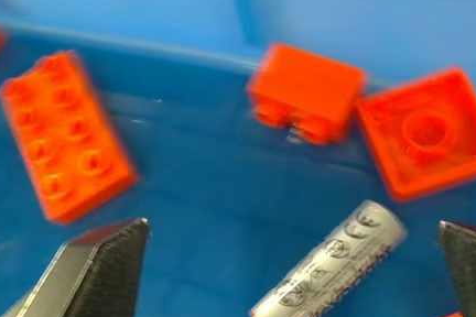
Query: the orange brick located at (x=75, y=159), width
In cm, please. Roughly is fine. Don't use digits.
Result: three centimetres
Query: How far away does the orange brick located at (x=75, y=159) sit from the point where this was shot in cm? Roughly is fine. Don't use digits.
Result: fifteen centimetres
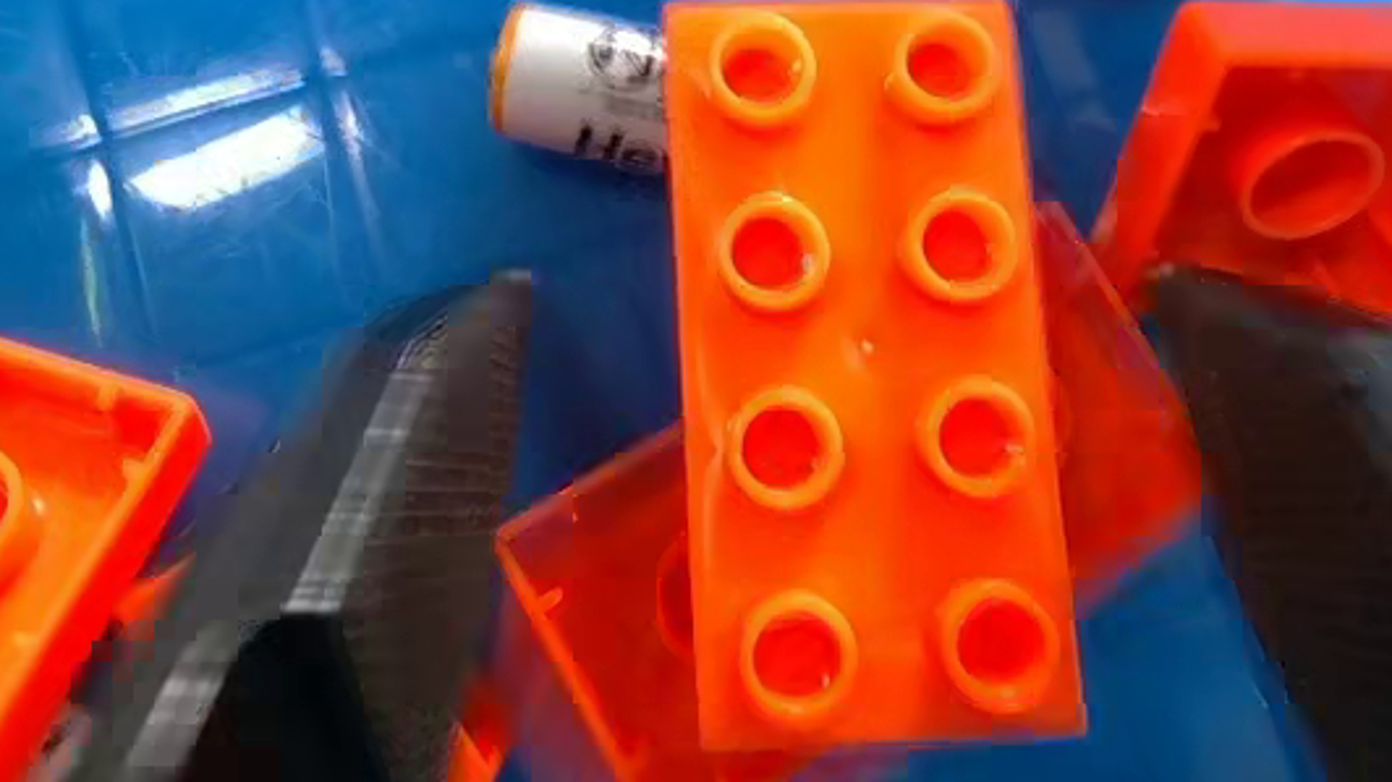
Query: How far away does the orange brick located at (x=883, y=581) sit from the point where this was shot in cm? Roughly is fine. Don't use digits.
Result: eight centimetres
